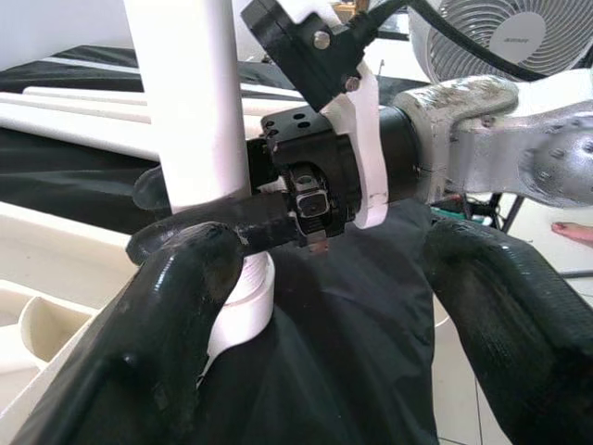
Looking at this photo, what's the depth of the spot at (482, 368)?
7.5 cm.
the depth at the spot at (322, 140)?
15.6 cm.
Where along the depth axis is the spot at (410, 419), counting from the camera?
20.3 cm.
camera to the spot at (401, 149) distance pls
16.7 cm.
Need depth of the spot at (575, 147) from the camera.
14.9 cm.
